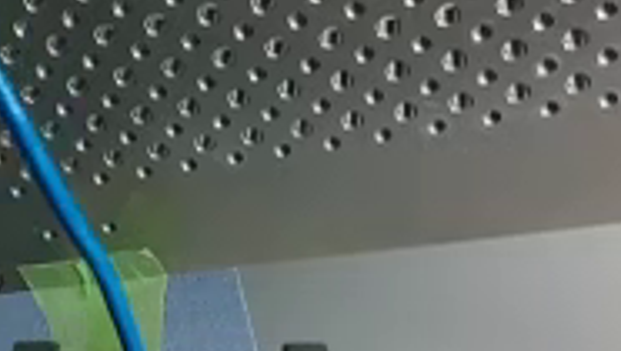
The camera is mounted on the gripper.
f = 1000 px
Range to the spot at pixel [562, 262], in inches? The depth is 27.8 in.
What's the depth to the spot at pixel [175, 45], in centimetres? 37.1 cm from the camera.
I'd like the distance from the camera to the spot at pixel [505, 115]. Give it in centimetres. 39.2 cm, roughly.
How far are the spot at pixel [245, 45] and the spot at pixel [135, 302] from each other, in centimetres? Around 15.1 cm, point to point.
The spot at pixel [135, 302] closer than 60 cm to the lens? Yes.
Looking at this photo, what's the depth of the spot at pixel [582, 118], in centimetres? Roughly 39.2 cm.
